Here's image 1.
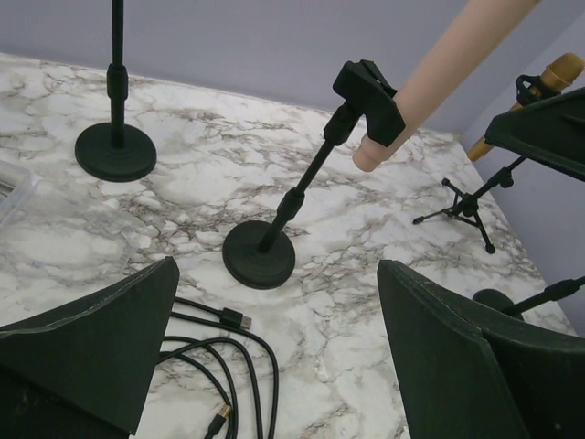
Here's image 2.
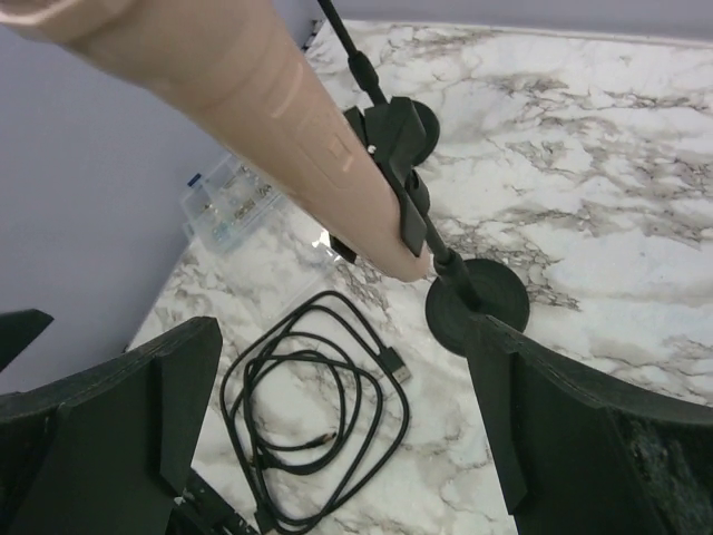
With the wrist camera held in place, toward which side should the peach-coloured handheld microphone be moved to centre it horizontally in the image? Right
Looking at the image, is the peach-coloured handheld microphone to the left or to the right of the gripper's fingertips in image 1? Right
